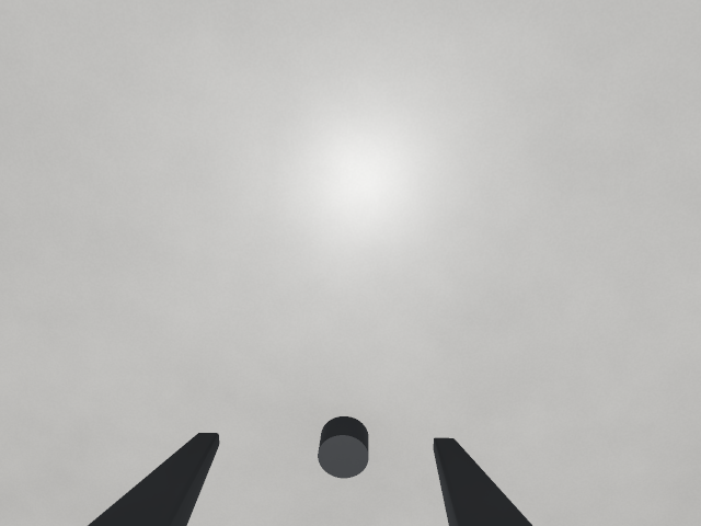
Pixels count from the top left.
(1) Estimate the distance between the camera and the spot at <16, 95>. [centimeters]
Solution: about 14.0 cm
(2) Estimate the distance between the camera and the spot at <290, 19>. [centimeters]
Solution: about 13.2 cm
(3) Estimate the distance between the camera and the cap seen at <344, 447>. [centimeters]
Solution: about 15.7 cm
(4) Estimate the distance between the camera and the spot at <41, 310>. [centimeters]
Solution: about 16.0 cm
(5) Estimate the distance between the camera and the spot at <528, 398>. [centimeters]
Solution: about 16.2 cm
